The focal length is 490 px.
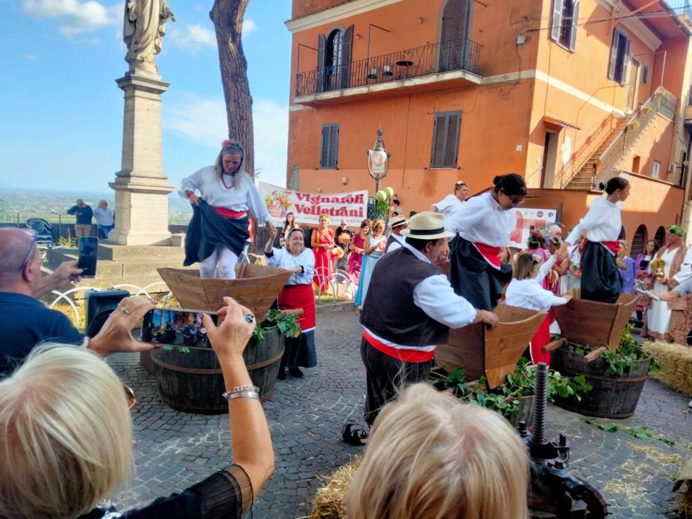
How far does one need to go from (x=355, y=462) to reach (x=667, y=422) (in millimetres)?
4382

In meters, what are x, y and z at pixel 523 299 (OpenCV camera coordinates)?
(1.86, 0.42, 5.11)

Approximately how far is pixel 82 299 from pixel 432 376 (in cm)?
646

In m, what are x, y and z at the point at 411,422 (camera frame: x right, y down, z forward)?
(0.16, 0.40, 1.21)

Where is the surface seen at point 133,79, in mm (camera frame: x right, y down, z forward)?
(-4202, -3561, 9609)

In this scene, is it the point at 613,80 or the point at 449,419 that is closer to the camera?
the point at 449,419

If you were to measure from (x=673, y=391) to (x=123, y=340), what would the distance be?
723cm

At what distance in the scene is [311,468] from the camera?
12.8 feet

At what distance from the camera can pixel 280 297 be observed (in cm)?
598

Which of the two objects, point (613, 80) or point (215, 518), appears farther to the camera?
point (613, 80)

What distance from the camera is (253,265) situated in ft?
18.4

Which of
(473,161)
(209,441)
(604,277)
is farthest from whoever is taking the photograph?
(473,161)

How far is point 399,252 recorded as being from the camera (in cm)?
337

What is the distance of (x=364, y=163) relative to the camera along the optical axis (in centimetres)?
1912

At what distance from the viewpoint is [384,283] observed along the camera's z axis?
10.7ft

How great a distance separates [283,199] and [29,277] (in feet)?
29.2

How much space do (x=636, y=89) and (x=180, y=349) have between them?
2269 centimetres

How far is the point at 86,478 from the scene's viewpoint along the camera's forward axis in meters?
1.12

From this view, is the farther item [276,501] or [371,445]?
[276,501]

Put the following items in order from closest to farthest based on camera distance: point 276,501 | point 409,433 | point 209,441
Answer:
point 409,433, point 276,501, point 209,441

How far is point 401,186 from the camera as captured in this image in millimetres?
18266

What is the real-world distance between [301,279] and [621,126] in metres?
18.3

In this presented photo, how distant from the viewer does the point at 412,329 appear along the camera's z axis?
10.6 feet
